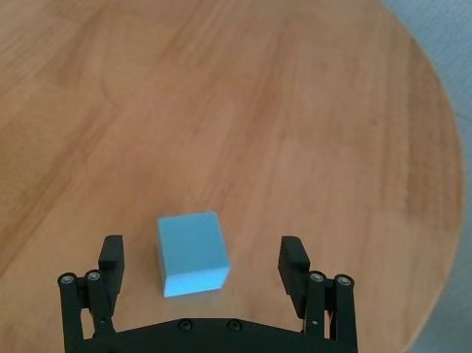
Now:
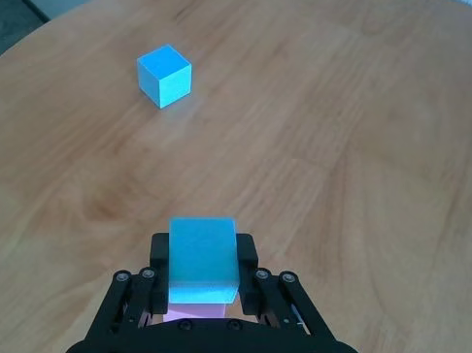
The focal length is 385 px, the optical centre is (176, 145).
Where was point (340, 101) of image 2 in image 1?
out of view
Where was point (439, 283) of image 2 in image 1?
[154, 79]
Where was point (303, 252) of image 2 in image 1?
[50, 72]
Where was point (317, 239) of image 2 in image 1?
[63, 63]
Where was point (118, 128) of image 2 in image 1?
out of view
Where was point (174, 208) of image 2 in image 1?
out of view
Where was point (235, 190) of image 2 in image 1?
[1, 41]
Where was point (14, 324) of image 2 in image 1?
out of view
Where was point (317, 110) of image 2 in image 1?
out of view
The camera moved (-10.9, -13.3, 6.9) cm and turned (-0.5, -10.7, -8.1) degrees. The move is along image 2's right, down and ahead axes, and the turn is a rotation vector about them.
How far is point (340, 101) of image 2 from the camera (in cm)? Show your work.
Match in image 1: out of view, so can't triangulate
Estimated depth ≈ 30.9 cm
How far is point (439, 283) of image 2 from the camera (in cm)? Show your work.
Match in image 1: (154, 79)
Lens distortion: small
Without the rotation = (154, 79) rotated by (0.5, 10.7, 8.1) degrees = (236, 78)
Parallax in y = 78 - 283 = -205 px
Pixels from centre = 78 - 145 = -67 px
Depth = (focal length * move down - pixels from centre * move ahead) / parallax = (385 * (-13.3) - (-67) * 6.9) / (-205) = (-5120.5 - (-462.3)) / (-205) = -4658.2 / (-205) = 22.7 cm
